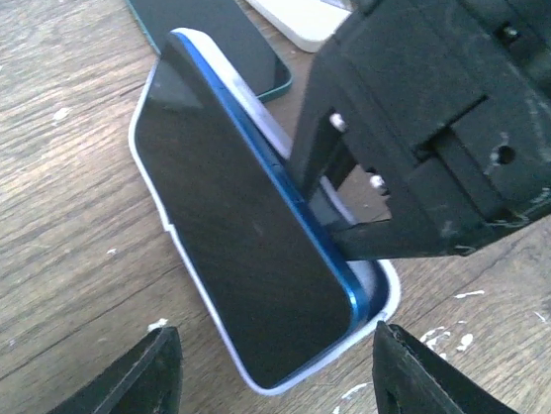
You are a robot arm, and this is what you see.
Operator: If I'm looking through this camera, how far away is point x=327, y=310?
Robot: Approx. 11.9 cm.
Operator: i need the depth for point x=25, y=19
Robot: Approx. 28.6 cm.
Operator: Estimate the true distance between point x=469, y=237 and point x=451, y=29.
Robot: Approx. 3.7 cm.
